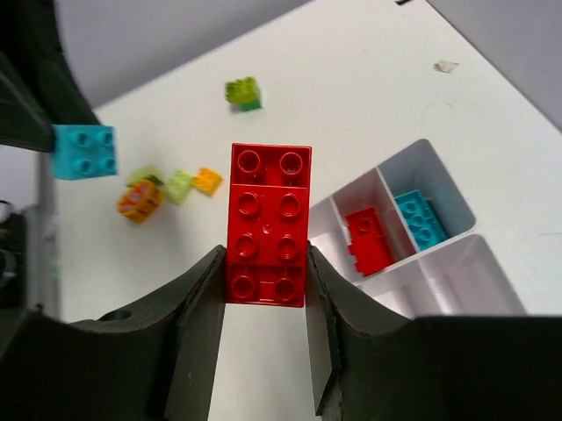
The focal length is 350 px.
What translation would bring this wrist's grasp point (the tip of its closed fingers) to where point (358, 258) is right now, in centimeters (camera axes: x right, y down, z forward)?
(7.0, 1.9, 13.4)

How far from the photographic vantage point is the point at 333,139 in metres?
0.491

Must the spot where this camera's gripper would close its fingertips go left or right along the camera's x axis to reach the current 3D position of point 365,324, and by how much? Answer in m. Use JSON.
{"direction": "right", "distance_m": 0.023}

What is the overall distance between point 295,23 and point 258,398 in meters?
0.598

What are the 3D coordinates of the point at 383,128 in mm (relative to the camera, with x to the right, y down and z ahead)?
(142, -122, 479)

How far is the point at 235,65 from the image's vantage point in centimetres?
60.6

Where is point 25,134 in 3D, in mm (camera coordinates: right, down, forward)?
(-148, -47, 196)

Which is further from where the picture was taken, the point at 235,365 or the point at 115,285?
the point at 115,285

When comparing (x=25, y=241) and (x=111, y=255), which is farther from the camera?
(x=25, y=241)

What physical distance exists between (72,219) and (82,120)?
39.6 centimetres

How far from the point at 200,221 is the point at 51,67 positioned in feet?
0.946

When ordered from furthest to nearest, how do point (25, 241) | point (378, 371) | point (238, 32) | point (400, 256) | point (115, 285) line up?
point (238, 32) → point (25, 241) → point (115, 285) → point (400, 256) → point (378, 371)

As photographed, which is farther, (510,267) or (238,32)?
(238,32)

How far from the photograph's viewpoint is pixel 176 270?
469 mm

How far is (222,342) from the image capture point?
1.359 feet

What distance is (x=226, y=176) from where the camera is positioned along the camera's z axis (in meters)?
0.513

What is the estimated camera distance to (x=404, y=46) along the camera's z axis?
0.527m

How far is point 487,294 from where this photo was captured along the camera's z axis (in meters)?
0.282

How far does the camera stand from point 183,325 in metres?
0.078

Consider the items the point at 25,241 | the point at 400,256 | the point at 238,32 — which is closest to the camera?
the point at 400,256

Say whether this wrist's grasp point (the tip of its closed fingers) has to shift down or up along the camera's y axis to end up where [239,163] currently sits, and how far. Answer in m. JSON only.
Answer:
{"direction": "up", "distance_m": 0.036}

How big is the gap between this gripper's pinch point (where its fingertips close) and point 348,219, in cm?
21.6

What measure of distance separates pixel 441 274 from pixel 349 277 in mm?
99

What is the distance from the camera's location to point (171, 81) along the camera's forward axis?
2.072ft

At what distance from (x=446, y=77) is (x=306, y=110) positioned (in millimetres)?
203

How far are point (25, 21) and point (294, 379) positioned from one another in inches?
15.41

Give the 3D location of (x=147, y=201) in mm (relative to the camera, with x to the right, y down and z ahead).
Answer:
(-195, -21, 503)
